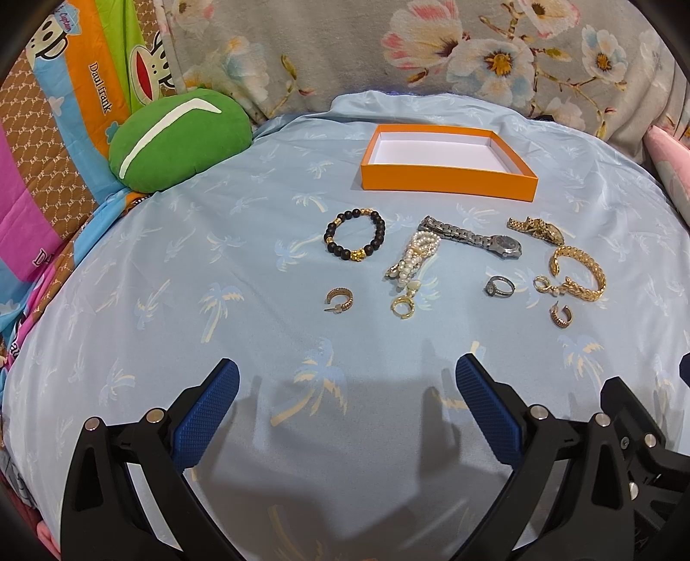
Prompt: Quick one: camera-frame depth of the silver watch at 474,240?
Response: roughly 20.1 centimetres

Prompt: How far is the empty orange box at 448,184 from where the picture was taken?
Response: roughly 26.1 centimetres

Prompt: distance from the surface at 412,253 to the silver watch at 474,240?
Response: roughly 6.3 centimetres

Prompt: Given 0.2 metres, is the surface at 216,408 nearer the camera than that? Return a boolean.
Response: true

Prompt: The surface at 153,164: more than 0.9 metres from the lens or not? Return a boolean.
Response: false

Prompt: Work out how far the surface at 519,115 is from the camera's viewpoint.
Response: roughly 38.3 centimetres

